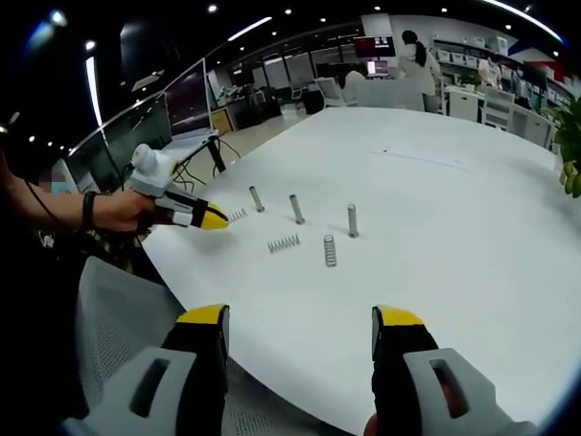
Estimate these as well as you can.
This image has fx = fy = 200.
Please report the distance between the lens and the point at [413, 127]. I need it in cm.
Somewhere near 62.1cm.
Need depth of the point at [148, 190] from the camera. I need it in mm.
256mm.
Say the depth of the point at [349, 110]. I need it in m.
The depth is 0.962m.
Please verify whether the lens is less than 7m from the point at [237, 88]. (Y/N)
Y
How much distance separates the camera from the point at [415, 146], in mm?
It's about 500mm away.
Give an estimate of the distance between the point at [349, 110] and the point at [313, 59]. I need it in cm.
521.0cm
